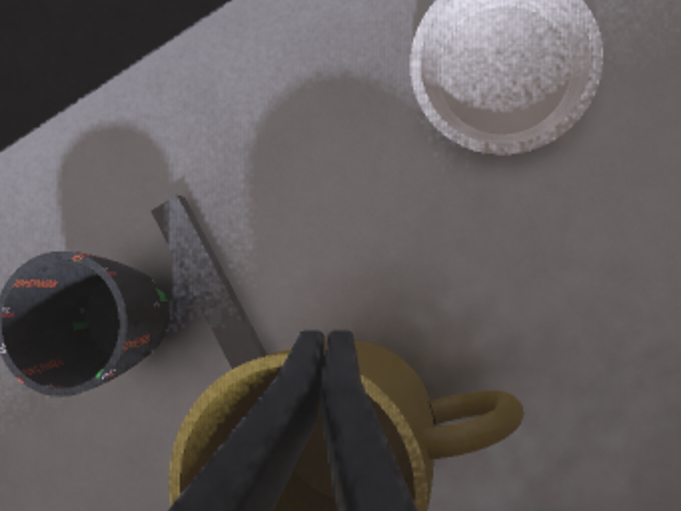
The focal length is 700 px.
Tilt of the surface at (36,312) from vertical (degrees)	7
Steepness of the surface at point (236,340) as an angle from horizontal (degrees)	1
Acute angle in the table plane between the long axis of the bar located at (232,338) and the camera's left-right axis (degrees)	61
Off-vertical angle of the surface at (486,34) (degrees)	90
